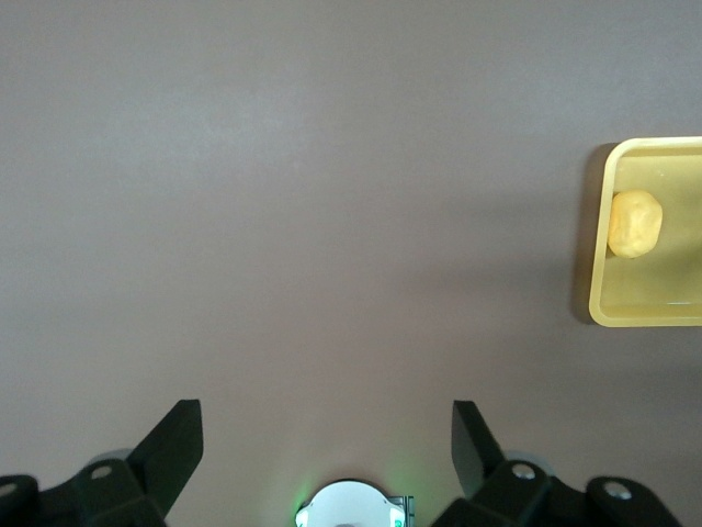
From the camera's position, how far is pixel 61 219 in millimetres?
638

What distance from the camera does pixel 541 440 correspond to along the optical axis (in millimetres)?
691

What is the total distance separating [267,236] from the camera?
24.78 inches

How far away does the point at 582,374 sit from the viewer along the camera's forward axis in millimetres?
660

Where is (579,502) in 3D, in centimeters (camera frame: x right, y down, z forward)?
(5.3, 5.5, 10.0)

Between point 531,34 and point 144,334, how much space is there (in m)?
0.712

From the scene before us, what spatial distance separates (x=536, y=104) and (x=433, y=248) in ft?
0.779

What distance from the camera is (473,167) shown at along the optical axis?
59.2cm

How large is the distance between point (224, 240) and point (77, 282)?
0.821 ft

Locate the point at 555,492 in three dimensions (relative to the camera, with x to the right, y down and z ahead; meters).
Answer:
(0.048, 0.054, 0.101)

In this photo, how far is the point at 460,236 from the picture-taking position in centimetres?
61.7

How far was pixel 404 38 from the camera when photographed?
0.557 metres

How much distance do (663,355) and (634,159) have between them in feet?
0.995

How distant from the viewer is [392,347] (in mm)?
663

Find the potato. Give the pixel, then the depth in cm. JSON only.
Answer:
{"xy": [635, 222], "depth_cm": 55.8}

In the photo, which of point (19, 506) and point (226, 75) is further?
point (226, 75)

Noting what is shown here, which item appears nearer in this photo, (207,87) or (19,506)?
(19,506)

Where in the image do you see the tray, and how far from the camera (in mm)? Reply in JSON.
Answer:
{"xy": [635, 313], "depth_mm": 623}

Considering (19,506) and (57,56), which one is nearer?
(19,506)
